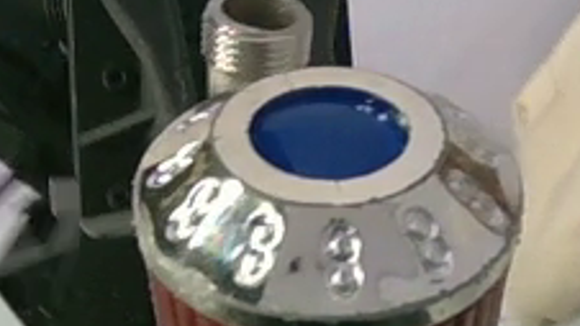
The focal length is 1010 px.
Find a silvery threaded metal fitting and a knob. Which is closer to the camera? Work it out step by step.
Silvery threaded metal fitting: at (255, 26), depth ≈ 19.7 cm
Knob: at (329, 216), depth ≈ 8.7 cm
Compare the depths: 8.7 < 19.7
Closer: knob
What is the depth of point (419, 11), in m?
0.727
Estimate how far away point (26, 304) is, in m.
0.374
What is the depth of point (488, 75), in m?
0.746
